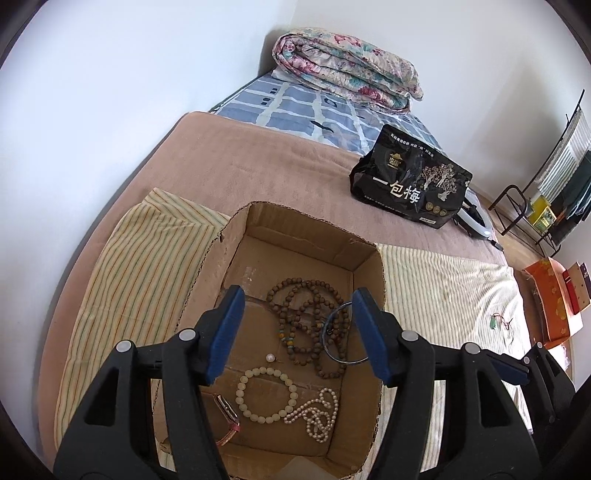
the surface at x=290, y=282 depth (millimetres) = 257
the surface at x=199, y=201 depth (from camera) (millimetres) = 310
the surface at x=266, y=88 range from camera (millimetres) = 774
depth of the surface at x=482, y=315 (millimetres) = 322
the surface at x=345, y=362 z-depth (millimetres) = 216
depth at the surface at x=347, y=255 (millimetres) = 280
